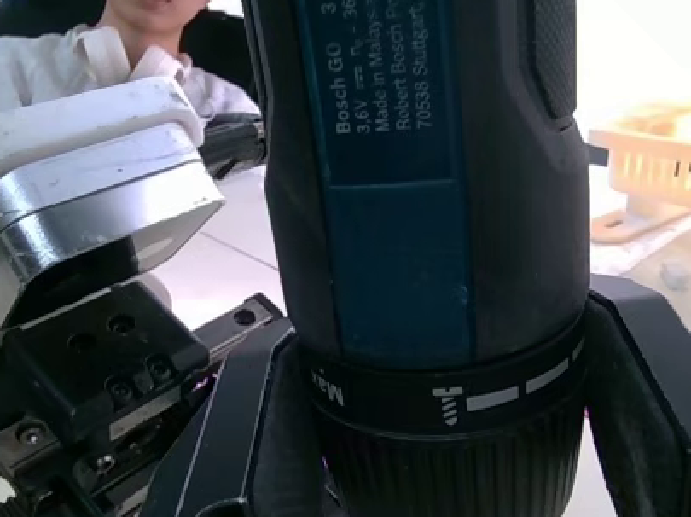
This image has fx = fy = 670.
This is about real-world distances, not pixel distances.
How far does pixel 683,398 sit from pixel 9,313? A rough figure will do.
11 centimeters
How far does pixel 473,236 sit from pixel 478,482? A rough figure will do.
3 centimeters
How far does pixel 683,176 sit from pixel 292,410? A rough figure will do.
45 centimeters
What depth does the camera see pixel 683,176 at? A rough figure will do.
46 centimeters
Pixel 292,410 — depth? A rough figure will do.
8 centimeters
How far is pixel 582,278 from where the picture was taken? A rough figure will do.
8 centimeters
